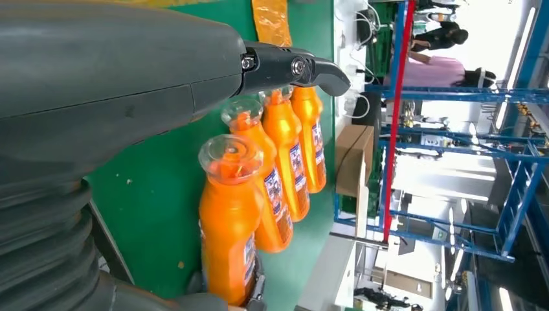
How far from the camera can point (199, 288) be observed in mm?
391

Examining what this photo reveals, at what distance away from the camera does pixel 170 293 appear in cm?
36.3
